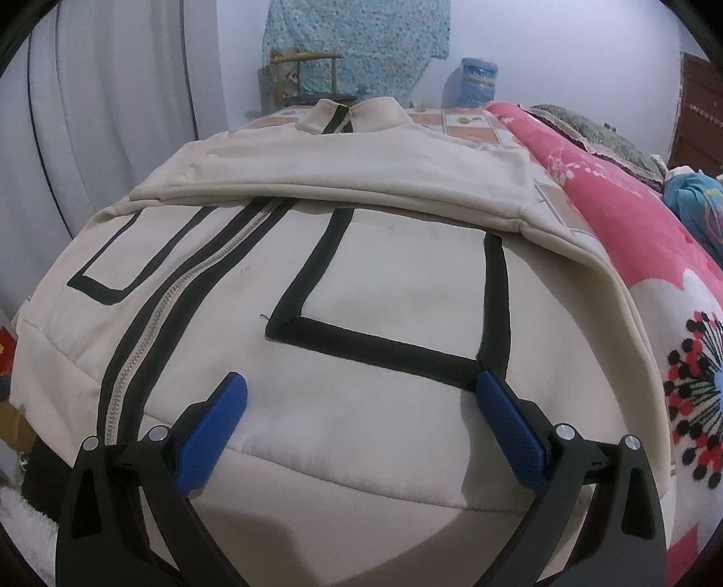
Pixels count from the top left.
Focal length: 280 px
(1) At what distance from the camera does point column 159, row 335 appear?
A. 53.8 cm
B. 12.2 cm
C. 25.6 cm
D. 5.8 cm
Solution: B
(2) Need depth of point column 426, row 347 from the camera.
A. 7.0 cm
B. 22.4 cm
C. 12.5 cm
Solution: C
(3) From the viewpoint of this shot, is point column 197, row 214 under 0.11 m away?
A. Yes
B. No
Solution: B
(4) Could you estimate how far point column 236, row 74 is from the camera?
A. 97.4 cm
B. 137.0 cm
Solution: B
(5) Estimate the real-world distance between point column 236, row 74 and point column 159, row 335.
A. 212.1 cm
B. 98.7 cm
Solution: A
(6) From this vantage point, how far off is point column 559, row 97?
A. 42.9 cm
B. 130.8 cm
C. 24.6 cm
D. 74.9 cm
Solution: B
